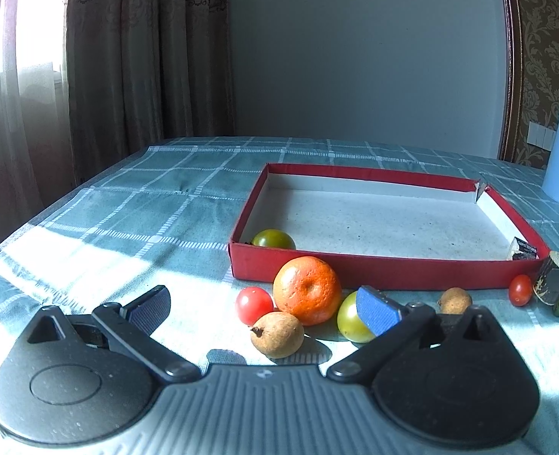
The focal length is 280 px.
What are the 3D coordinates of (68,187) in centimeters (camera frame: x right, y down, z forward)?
(-60.5, -11.1, 64.1)

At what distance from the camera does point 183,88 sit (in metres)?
0.91

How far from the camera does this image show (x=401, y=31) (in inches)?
35.15

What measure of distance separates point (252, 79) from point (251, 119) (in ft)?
0.66

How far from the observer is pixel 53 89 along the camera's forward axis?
20.66 inches

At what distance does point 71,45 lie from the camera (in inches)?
19.44

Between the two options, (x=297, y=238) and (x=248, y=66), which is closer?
(x=297, y=238)

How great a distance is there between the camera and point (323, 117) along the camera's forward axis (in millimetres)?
1202

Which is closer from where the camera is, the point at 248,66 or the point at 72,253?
the point at 72,253

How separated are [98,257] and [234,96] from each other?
1.24m

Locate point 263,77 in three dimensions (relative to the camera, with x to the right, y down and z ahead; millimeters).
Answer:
(-67, -697, 1189)

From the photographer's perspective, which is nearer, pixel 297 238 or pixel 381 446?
pixel 381 446

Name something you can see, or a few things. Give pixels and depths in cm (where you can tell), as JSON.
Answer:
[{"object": "red tomato", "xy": [253, 305], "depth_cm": 17.3}, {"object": "yellow-green tomato", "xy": [351, 321]}, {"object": "brown longan", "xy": [277, 335], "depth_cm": 14.8}]

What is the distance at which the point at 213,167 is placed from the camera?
45.3 cm

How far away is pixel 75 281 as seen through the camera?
0.20 m

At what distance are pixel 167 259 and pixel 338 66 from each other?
115.6 cm

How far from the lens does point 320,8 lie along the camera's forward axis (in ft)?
3.12

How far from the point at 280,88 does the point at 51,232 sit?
1167 millimetres
